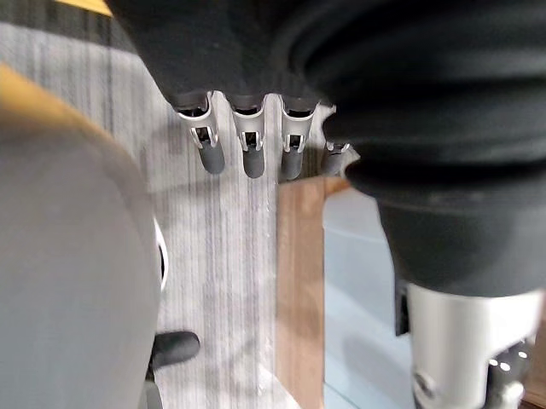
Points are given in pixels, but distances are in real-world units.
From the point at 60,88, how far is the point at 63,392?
54.5 centimetres

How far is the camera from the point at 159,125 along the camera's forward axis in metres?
0.521

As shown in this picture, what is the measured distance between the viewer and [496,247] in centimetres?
5.2

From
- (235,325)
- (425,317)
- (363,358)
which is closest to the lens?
(425,317)

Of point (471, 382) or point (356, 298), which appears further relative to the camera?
point (356, 298)

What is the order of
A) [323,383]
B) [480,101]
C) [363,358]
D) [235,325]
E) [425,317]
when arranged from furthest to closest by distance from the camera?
1. [235,325]
2. [323,383]
3. [363,358]
4. [425,317]
5. [480,101]

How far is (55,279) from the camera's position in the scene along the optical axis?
0.334 feet

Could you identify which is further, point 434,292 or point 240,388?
point 240,388

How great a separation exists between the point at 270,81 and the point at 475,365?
0.311ft

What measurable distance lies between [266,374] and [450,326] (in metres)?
0.695

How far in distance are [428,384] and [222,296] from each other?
564 millimetres

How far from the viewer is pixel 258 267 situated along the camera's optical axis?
627mm

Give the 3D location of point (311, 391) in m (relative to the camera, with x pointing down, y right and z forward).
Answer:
(0.389, 0.067, 0.565)

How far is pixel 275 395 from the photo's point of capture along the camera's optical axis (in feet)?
2.155

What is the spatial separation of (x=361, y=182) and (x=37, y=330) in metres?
0.123

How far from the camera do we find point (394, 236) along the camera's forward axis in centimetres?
6.7

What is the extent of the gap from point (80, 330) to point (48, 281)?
2.5cm

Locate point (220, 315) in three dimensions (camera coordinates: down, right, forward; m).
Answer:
(0.232, -0.136, 0.584)

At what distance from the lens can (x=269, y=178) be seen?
0.638 meters

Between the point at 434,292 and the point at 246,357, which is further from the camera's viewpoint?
the point at 246,357

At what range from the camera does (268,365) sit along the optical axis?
2.119 ft

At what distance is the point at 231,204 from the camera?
59.3 centimetres

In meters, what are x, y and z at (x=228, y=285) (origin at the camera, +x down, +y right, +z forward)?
(0.165, -0.120, 0.591)
